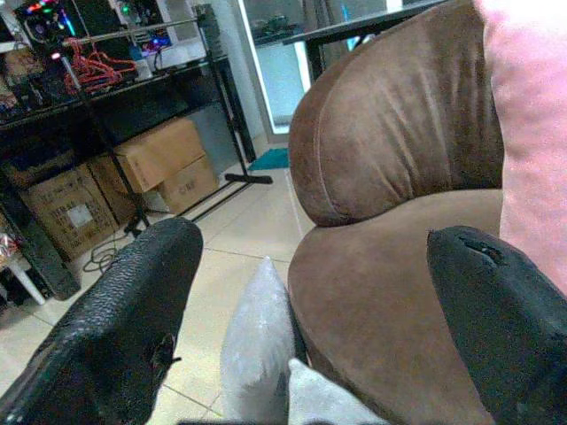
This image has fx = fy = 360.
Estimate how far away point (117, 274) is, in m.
0.068
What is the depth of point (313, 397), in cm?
44.0
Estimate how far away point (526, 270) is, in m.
0.072
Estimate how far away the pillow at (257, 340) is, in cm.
56.9
